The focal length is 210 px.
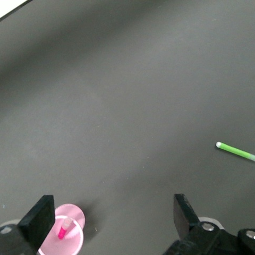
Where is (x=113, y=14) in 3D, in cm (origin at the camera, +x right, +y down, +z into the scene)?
(-3.8, -30.6, 55.5)

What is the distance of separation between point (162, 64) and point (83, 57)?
213 millimetres

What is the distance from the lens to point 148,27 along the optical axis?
1.855 feet

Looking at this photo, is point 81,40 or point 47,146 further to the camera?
point 81,40

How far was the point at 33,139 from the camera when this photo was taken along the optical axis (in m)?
0.502

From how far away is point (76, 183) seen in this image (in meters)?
0.506

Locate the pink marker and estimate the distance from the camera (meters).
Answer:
(64, 230), 0.472 meters

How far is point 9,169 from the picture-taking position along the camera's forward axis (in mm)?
488

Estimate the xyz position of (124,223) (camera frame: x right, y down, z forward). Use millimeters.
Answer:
(-6, 243, 514)

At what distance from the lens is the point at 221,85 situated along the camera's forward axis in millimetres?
580

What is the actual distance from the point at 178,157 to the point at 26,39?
0.496 meters

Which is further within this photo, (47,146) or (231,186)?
(231,186)

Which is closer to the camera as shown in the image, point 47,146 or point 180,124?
point 47,146

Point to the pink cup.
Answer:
(70, 240)

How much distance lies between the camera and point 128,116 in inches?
21.18

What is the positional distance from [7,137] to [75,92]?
197 mm

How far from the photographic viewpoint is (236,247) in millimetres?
96

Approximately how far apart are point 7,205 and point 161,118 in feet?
1.424

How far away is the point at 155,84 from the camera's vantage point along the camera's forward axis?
0.554 metres
